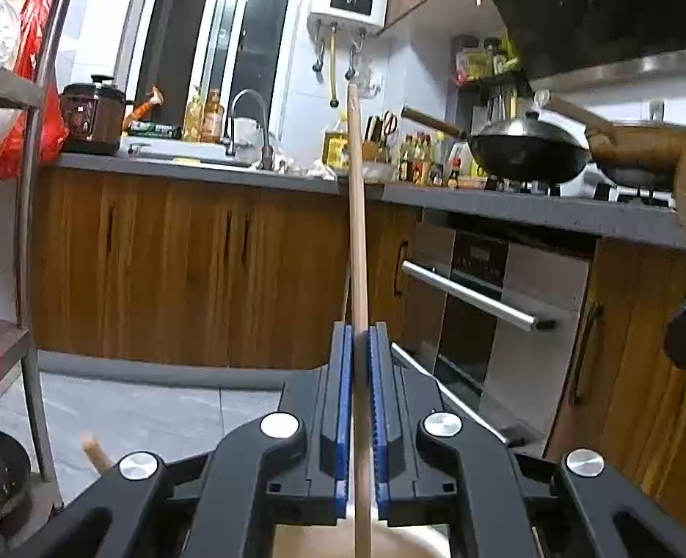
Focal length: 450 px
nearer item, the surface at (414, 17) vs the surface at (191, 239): the surface at (191, 239)
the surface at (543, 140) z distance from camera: 3.2 ft
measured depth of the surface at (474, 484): 0.2 ft
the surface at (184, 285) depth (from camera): 4.8 ft
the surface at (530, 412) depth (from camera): 2.2 ft
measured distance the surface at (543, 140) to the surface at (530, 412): 2.2 ft
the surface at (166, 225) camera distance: 4.6 ft
